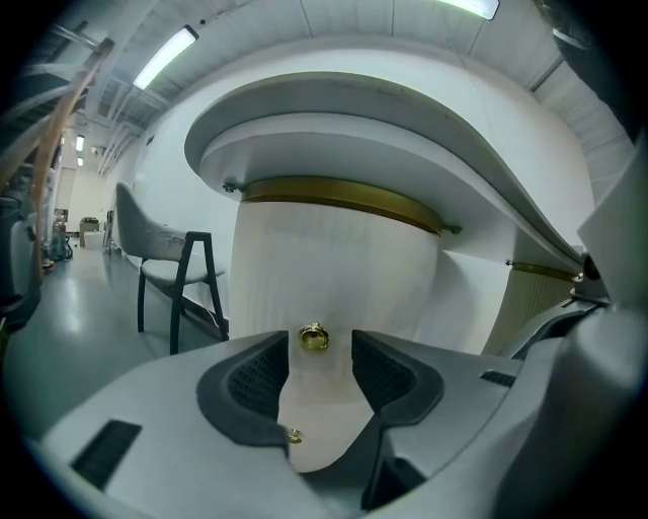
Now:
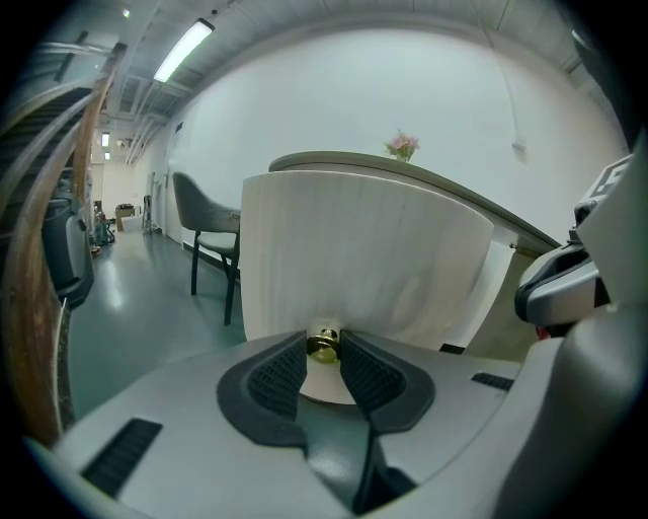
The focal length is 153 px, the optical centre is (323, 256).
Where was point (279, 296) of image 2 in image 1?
moved
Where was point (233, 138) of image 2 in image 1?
hidden
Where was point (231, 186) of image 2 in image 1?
[188, 208]
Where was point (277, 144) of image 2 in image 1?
hidden
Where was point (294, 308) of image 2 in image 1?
moved
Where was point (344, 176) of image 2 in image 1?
moved
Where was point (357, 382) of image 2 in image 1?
on the gripper
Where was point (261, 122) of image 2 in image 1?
hidden
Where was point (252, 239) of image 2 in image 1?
moved
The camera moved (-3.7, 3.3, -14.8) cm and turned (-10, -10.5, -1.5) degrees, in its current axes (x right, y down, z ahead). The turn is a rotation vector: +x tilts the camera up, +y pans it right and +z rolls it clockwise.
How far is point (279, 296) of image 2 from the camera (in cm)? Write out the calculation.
Match in image 1: it moved, so can't triangulate
Estimated depth ≈ 11.8 cm
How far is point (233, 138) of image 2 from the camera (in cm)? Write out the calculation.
Match in image 1: hidden, so can't triangulate
Estimated depth ≈ 107.6 cm
